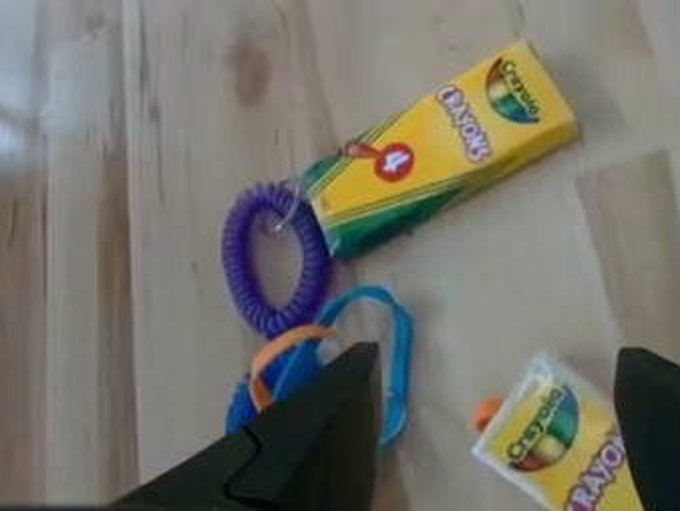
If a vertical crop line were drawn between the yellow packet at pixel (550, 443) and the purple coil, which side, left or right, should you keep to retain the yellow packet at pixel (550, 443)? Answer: right
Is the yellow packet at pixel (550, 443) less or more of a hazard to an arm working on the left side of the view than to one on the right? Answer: less
